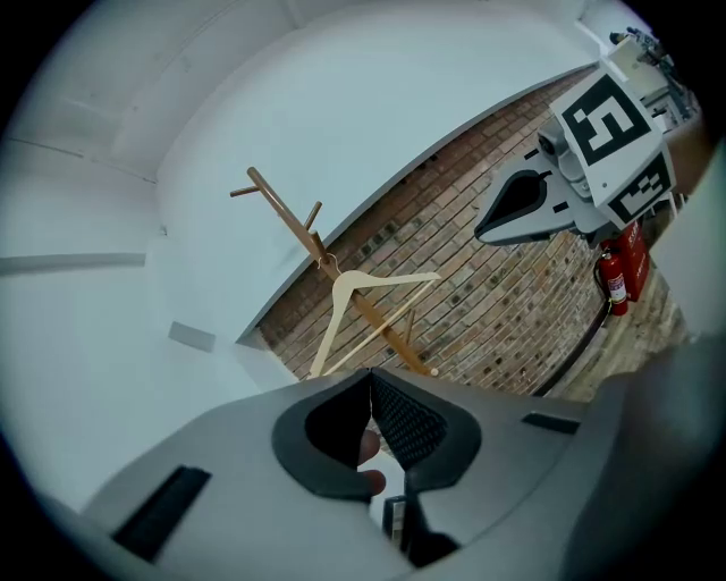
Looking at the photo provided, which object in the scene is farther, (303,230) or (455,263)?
(455,263)

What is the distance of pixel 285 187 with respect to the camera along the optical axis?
0.575m

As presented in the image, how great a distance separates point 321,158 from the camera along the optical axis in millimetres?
542

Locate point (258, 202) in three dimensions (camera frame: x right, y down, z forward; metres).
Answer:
(-0.441, -0.356, 0.599)

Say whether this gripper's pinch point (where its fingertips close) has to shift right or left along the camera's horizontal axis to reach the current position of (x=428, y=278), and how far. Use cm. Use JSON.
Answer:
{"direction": "right", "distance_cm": 16.2}

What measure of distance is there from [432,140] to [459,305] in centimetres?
66.1

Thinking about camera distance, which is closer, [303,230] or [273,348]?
[303,230]

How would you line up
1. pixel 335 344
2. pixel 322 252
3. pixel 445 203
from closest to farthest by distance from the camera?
pixel 322 252 < pixel 445 203 < pixel 335 344

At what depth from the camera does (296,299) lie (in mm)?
782

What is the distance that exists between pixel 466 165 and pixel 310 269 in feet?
2.791

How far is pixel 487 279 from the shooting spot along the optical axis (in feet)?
2.092

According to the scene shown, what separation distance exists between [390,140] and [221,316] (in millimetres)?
1066

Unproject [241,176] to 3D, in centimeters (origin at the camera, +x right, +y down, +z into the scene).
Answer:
(-56.4, -51.3, 59.9)

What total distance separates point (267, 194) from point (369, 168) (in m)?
0.349

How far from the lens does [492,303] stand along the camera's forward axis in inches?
25.32

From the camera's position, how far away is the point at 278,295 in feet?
2.301

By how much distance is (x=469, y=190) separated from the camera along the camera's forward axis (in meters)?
0.608

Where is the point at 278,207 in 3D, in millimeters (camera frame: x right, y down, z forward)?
(-234, -221, 411)

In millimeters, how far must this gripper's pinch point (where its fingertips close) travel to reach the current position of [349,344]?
689

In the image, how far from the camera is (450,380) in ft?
2.322

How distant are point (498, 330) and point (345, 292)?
72.7 cm

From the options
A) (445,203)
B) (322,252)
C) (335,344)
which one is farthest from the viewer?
(335,344)

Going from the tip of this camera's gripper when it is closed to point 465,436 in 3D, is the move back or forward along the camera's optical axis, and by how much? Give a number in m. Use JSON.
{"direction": "back", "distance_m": 0.069}

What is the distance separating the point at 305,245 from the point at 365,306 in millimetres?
214

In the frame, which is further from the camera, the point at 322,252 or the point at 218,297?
the point at 218,297

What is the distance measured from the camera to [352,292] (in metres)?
0.390

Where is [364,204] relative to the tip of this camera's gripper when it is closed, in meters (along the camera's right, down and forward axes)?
(-0.008, -0.351, 0.462)
